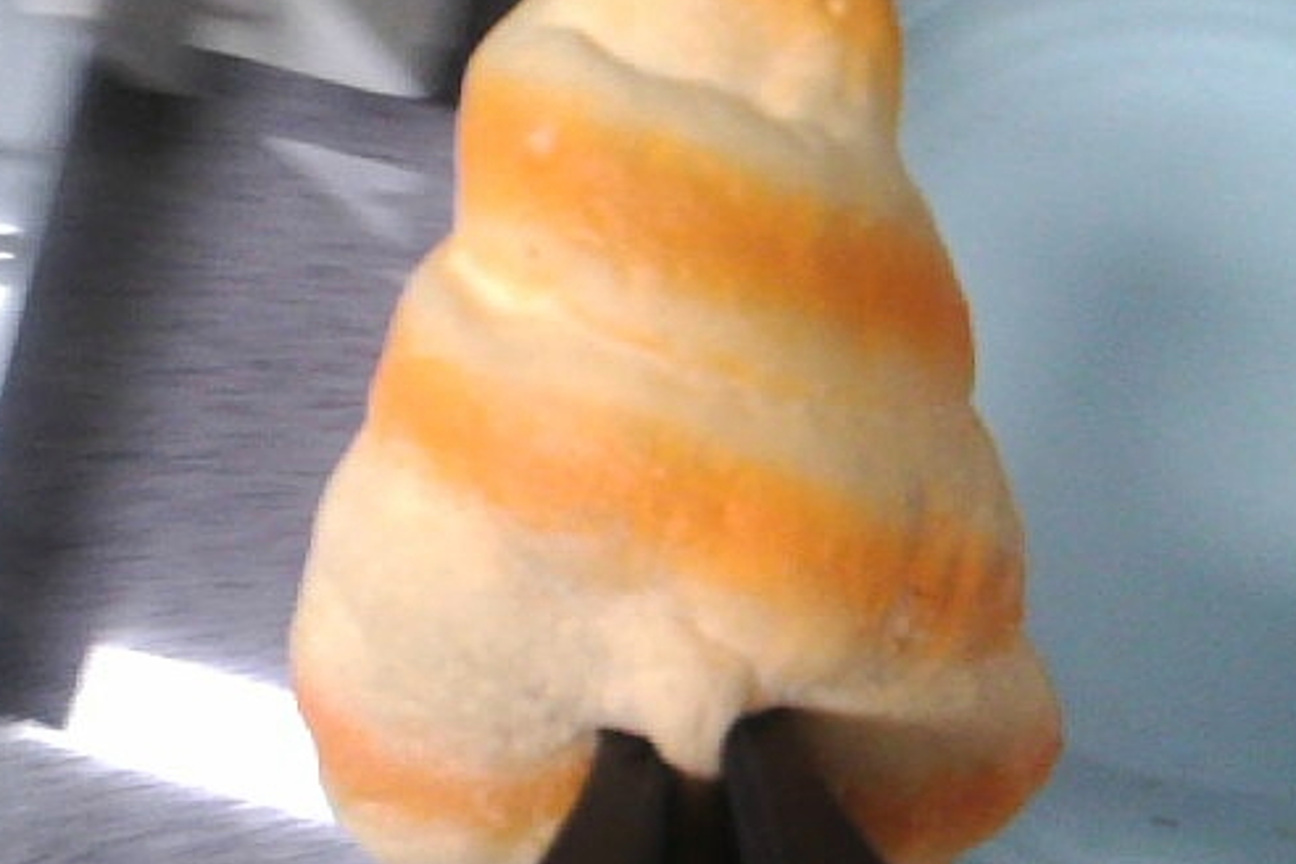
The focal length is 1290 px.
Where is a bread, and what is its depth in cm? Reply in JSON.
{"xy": [673, 359], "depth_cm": 10.4}
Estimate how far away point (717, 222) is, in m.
0.105
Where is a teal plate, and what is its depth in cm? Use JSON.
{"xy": [1226, 412], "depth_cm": 26.7}
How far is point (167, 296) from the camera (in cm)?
29.0
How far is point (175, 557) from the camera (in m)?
0.284
